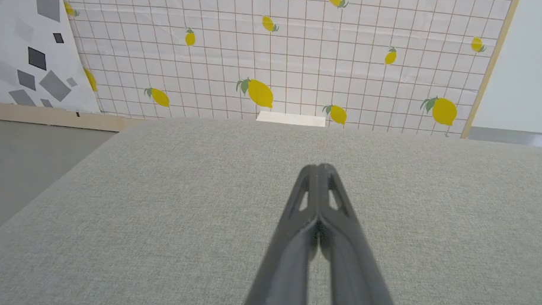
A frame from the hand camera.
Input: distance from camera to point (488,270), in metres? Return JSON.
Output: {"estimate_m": 0.202}
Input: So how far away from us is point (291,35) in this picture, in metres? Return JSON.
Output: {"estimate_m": 0.811}
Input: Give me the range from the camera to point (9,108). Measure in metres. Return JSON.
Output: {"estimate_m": 1.137}
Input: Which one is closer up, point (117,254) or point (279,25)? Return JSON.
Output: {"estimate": "point (117,254)"}
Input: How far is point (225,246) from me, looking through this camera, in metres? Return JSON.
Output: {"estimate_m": 0.237}
